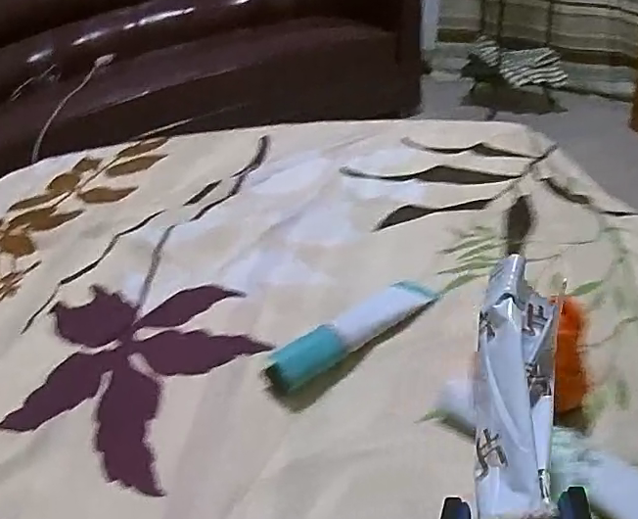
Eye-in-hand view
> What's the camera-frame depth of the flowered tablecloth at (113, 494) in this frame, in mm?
200
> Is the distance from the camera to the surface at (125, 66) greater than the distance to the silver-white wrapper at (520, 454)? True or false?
True
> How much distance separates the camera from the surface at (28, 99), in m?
1.848
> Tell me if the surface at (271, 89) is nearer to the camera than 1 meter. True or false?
False
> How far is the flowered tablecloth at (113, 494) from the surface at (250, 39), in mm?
2039
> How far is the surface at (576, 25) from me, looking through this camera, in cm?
214.4
